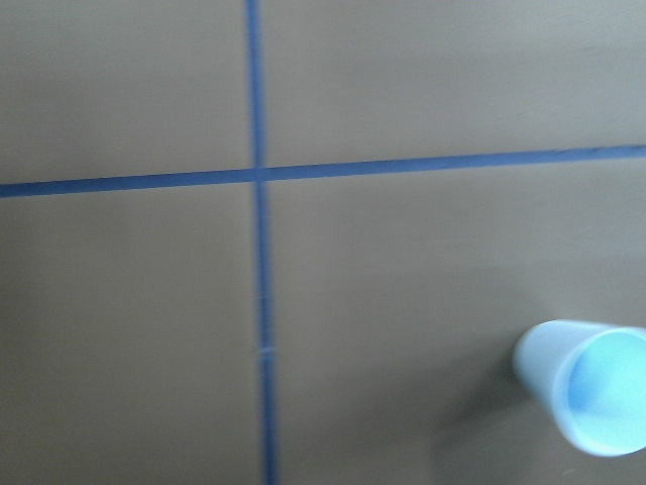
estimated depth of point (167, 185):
13.9 inches.
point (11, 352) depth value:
13.6 inches.
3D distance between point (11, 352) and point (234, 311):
6.5 inches.
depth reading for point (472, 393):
14.3 inches.
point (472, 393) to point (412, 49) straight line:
10.6 inches.
